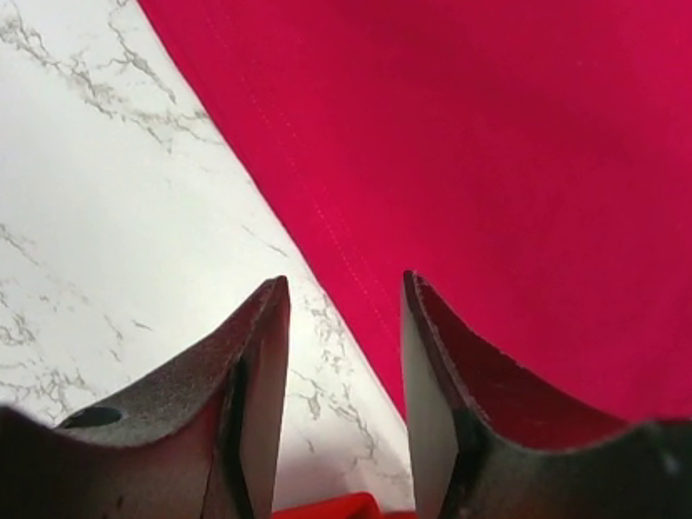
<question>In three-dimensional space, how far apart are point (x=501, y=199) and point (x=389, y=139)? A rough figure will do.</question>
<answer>about 5 centimetres</answer>
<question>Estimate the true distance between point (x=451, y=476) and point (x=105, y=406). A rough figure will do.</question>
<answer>about 4 centimetres</answer>
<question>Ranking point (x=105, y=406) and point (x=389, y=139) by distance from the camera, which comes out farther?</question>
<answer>point (x=389, y=139)</answer>
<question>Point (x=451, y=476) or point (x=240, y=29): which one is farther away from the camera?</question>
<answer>point (x=240, y=29)</answer>
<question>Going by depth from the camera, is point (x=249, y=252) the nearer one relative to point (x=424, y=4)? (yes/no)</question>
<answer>no</answer>
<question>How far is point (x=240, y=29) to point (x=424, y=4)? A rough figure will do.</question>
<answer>about 7 centimetres</answer>
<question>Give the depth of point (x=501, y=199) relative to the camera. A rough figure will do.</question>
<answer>about 24 centimetres</answer>
